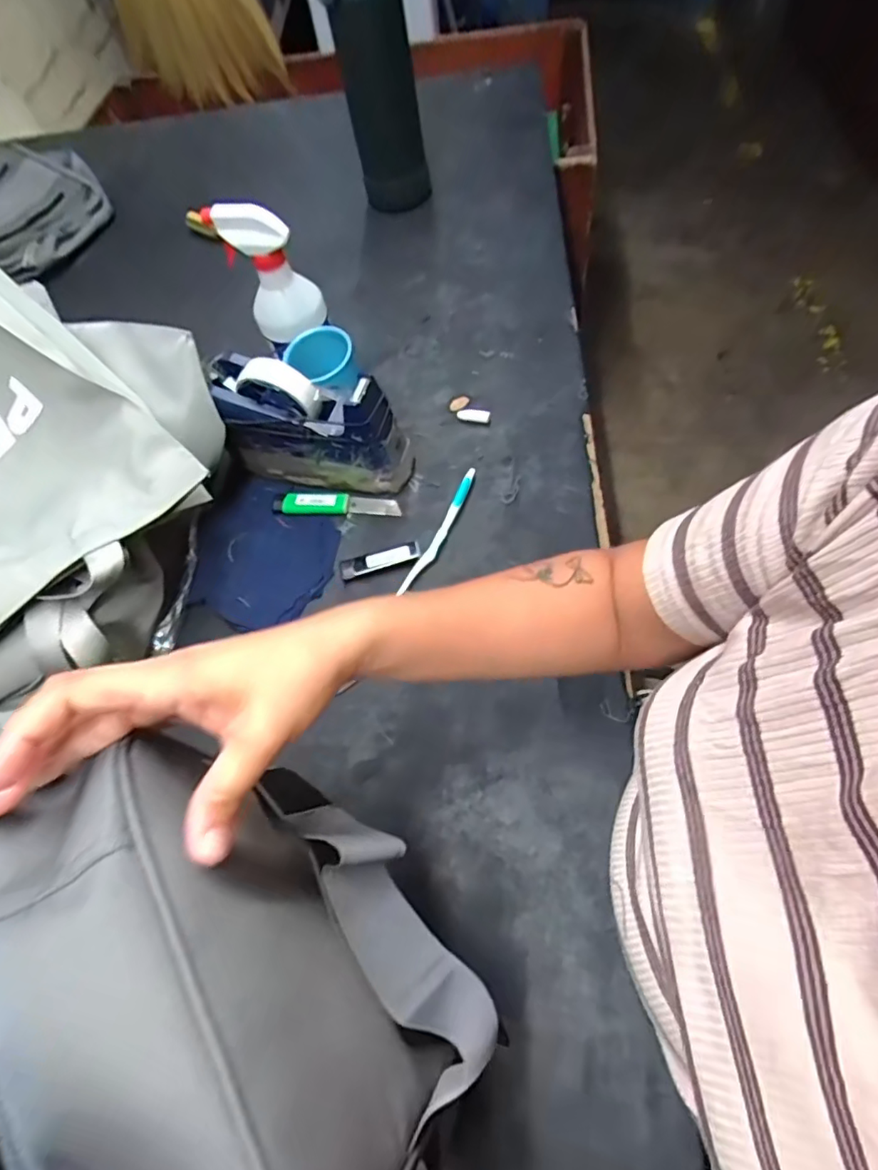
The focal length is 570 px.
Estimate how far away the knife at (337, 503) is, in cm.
60.0
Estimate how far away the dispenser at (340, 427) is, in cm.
58.0
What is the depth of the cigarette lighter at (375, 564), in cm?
55.7
